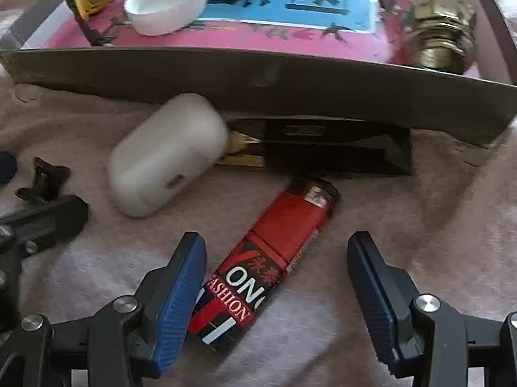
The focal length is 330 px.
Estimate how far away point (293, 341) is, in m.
0.099
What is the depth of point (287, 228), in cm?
11.9
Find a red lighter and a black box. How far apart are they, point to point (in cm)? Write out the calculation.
Red lighter: at (272, 257), depth ≈ 11.3 cm
Black box: at (326, 146), depth ≈ 13.0 cm
Gap in the image plane ≈ 4.5 cm
Depth gap = 13.0 − 11.3 = 1.7 cm
Total distance = √(gap in the image plane² + depth gap²) = √(4.5² + 1.7²) = 4.8 cm
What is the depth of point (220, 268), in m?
0.112
